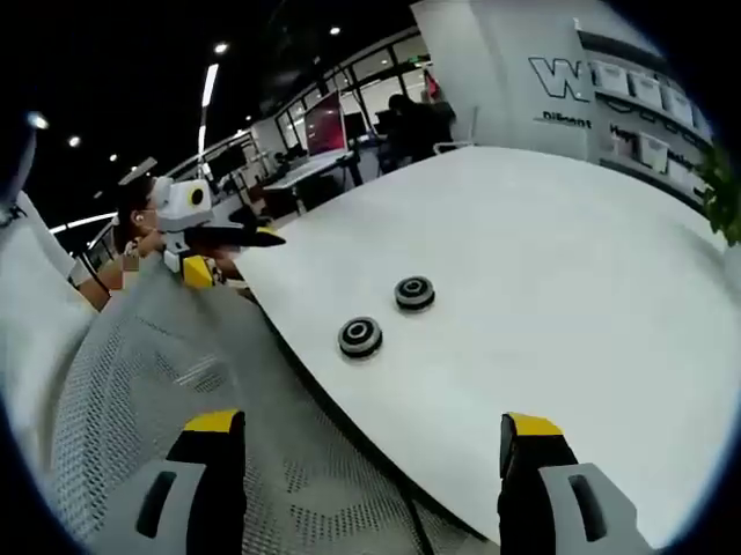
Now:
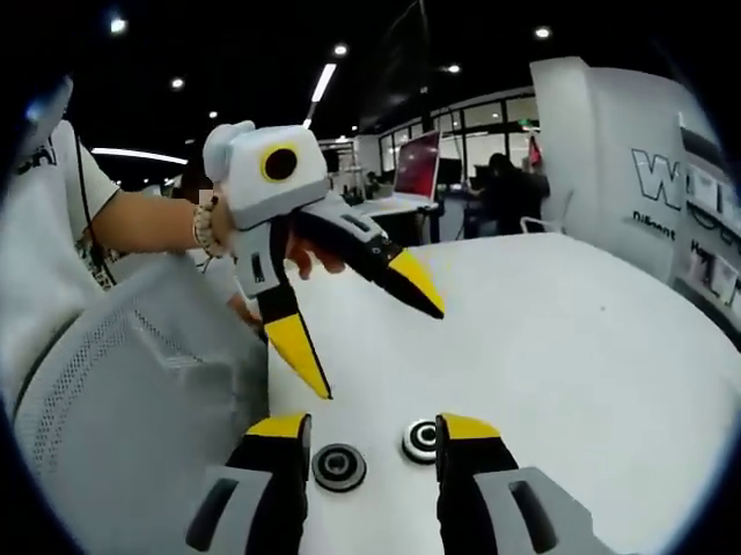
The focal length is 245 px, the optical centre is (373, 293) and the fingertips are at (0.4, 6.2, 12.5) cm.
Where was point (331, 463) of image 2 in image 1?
[353, 331]
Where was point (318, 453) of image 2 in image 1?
[340, 332]
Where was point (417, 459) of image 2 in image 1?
[411, 306]
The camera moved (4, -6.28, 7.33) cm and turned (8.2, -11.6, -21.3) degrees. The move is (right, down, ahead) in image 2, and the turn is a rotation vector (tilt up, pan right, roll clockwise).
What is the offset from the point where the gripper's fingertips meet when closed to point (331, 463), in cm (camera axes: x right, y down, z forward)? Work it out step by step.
Same point in image 1: (353, 331)
Lens distortion: too large to triangulate
Estimated depth ≈ 15.5 cm
Right of the camera ≈ -3.2 cm
Down from the camera ≈ 13.1 cm
From the fingertips = (right, down, depth) - fingertips = (-3.2, 13.1, 15.5) - (0.4, 6.2, 12.5) = (-3.6, 6.9, 3.0) cm
Would the fingertips close on that exact spot? no
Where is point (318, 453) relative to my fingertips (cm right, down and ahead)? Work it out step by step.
Same point in image 1: (340, 332)
Lens distortion: too large to triangulate
Estimated depth ≈ 16.4 cm
Right of the camera ≈ -4.4 cm
Down from the camera ≈ 13.0 cm
From the fingertips = (right, down, depth) - fingertips = (-4.4, 13.0, 16.4) - (0.4, 6.2, 12.5) = (-4.8, 6.8, 3.9) cm
Would the fingertips close on that exact spot? no
